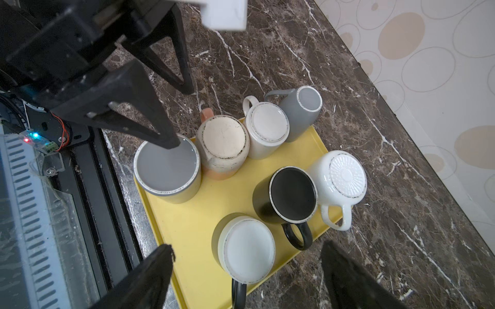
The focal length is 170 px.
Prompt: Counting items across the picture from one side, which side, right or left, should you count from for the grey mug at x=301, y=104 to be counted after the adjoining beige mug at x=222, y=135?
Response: left

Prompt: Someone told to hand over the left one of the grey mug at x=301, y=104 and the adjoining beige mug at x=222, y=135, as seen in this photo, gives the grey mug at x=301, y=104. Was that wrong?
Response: yes

